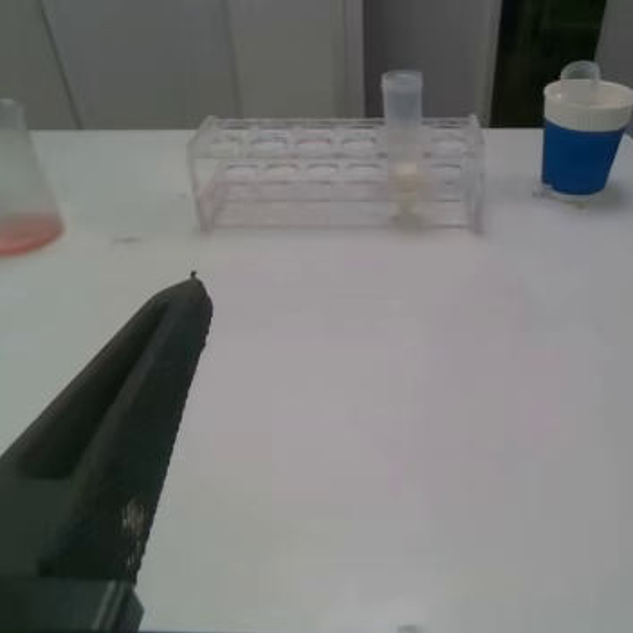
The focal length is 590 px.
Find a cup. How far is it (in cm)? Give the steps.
Pixel: (590, 105)
Edge pixels: (545, 119), (618, 145)
Apparent size = sqrt((618 - 545)**2 + (145 - 119)**2) = 77 px
Actual size ~ 6.6 cm
Depth = focal length * actual size / apparent size = 590 * 6.6 / 77 = 50.6 cm
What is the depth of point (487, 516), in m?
0.28
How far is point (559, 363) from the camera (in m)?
0.37
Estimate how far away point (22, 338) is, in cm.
39.2
